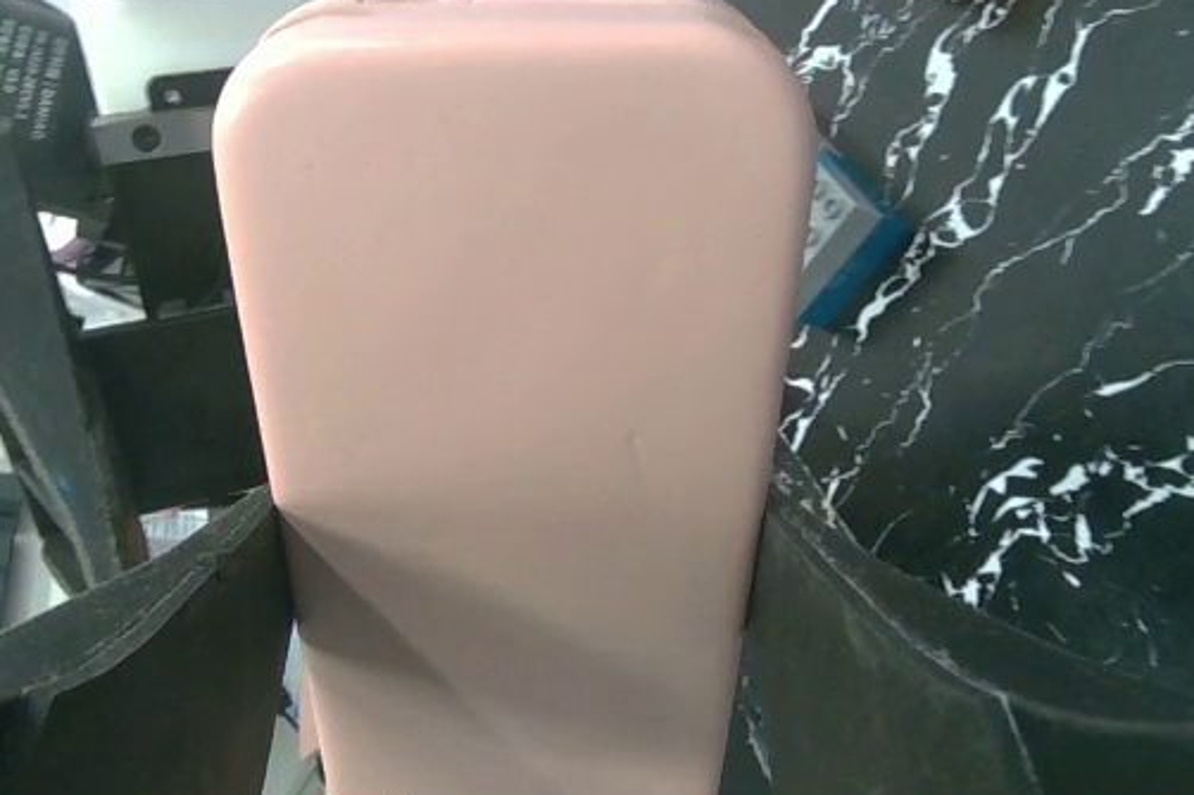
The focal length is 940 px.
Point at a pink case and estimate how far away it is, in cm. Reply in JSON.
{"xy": [514, 210], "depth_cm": 10.1}
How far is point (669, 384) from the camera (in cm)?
11.2
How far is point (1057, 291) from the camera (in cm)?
36.2
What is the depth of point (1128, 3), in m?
0.36
